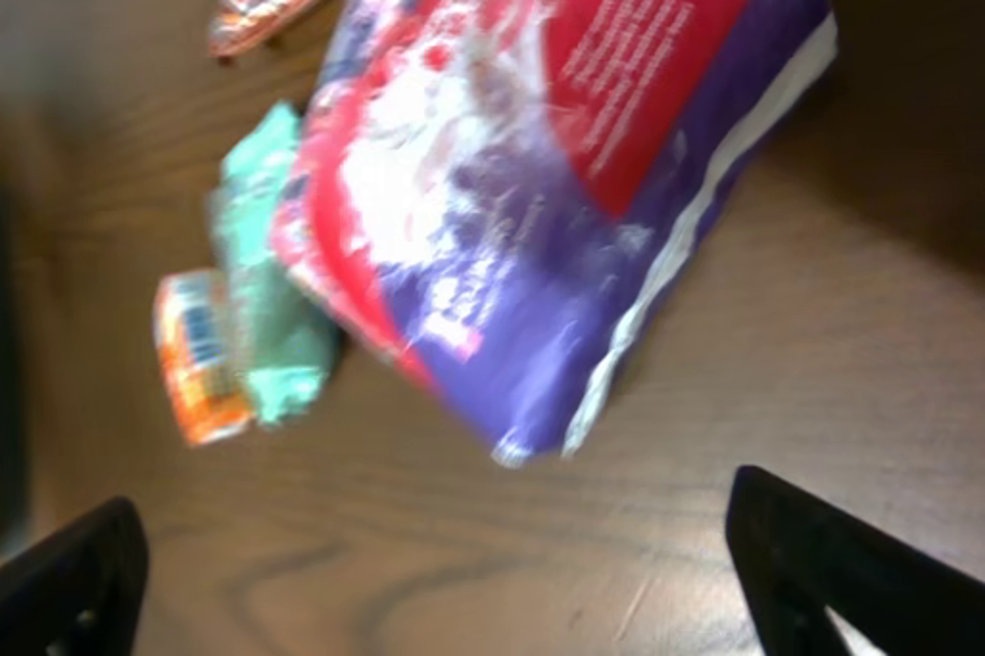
Operator: How far does the hand have to reach forward to get level with the small packet @ (214, 409)? Answer in cm. Round it. Leave out the unit.
Robot: 15
Operator: Which direction and how far sideways to align the fingertips with the teal packet @ (285, 336)? Answer in cm. Round it. Leave out the unit. Count right as positive.
Robot: -5
Operator: the depth at the teal packet @ (285, 336)? Answer in cm. Round it. Leave out the unit.
Robot: 24
